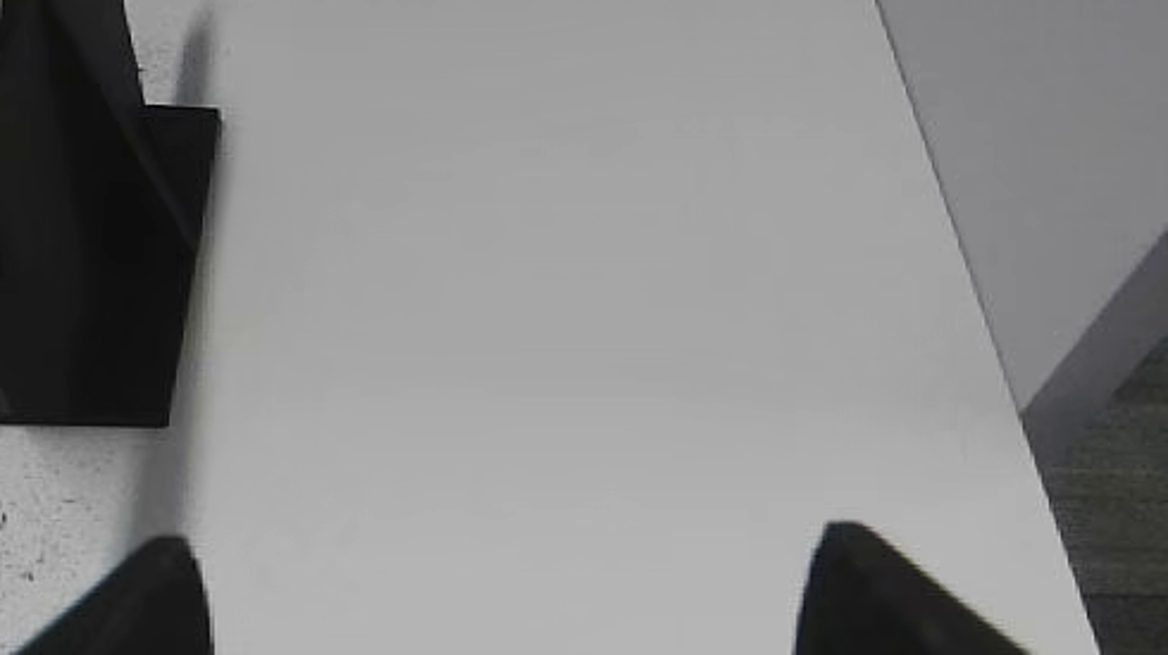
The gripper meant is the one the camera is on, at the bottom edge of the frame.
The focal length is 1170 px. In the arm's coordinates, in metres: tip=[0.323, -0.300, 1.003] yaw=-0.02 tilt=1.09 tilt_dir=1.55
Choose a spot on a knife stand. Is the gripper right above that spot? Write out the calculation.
Knife stand: pixel (56, 213)
Spot straight below the gripper: below the picture
Offset right in the picture ≈ -0.138 m
Offset up in the picture ≈ 0.217 m
Picture right, in the arm's axes = (cos(yaw), sin(yaw)) = (cos(-0.02), sin(-0.02)) = (1.000, -0.020)
Picture up, in the arm's axes = (-sin(yaw), cos(yaw)) = (0.020, 1.000)
Move = offset right · picture right + offset up · picture up = -0.138 · (1.000, -0.020) + 0.217 · (0.020, 1.000) = (-0.134, 0.220) m
Target = tip + move = (0.323, -0.300) + (-0.134, 0.220) = (0.189, -0.080) m
Distance to move = √((-0.134)² + 0.220²) = 0.258 m
Lined up (within 0.02 m)? 0.258 ≥ 0.02, so no
